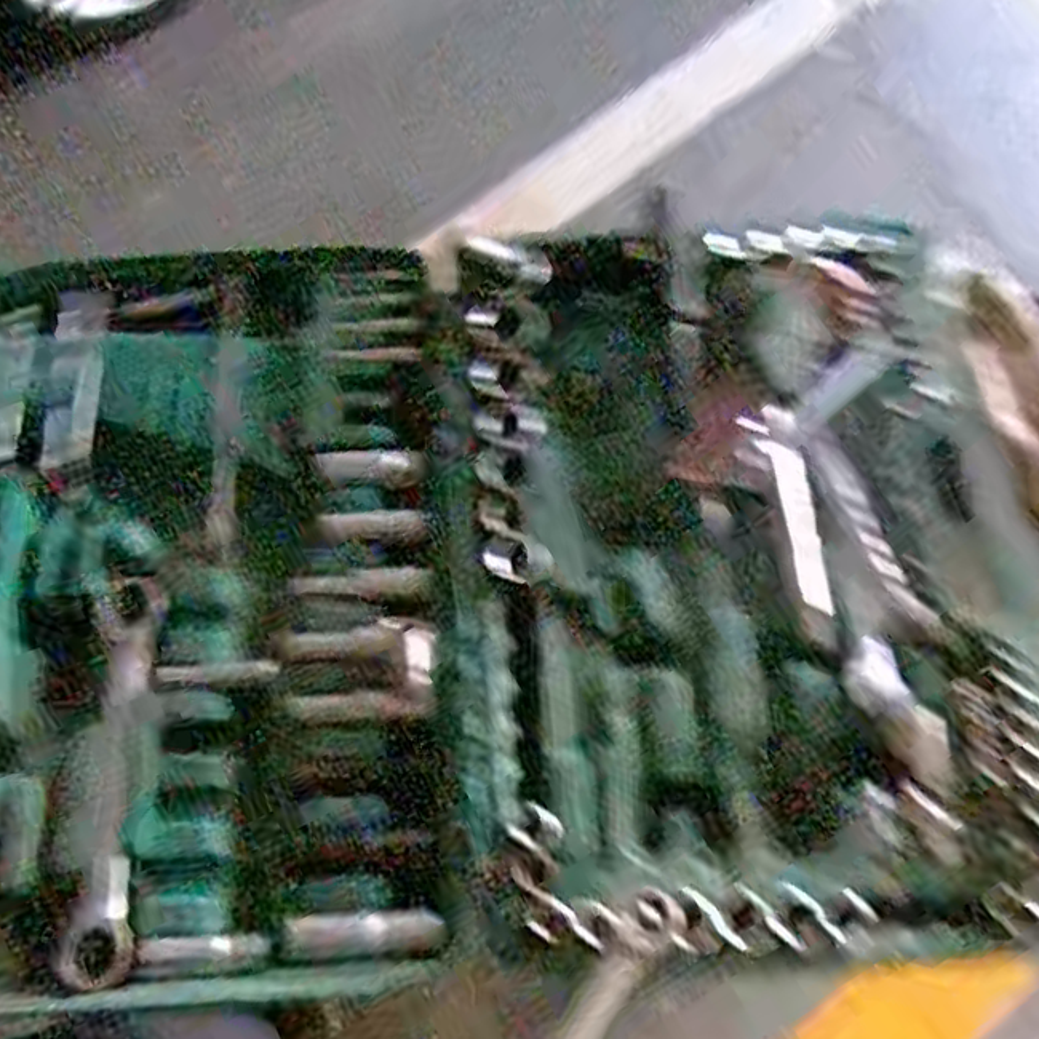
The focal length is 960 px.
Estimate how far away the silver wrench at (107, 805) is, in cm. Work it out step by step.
Opposite edges: (132, 581), (92, 991)
Actual size across the view ≈ 22.4 cm
Size in the image = sqrt((132 - 92)^2 + (991 - 581)^2) = 412 px
Depth = focal length * actual size / size in the image = 960 * 22.4 / 412 = 52.2 cm
